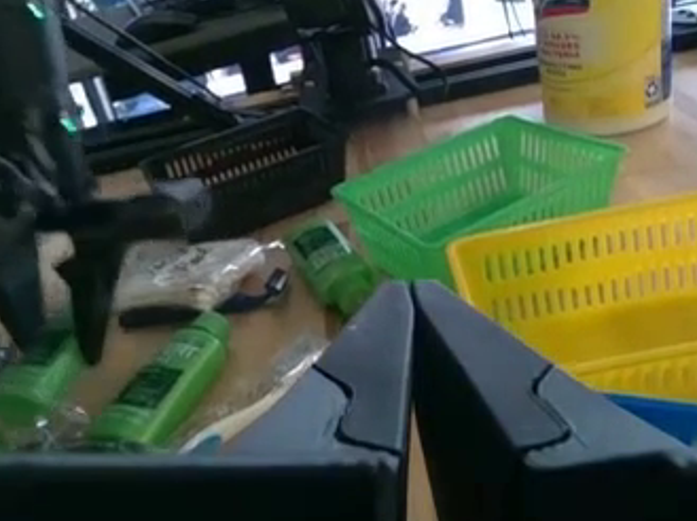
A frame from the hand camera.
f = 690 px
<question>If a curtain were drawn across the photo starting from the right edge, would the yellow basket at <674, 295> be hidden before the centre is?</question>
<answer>Yes.</answer>
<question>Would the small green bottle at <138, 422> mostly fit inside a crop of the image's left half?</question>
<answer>Yes.</answer>
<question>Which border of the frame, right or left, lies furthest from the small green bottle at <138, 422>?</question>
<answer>Right.</answer>
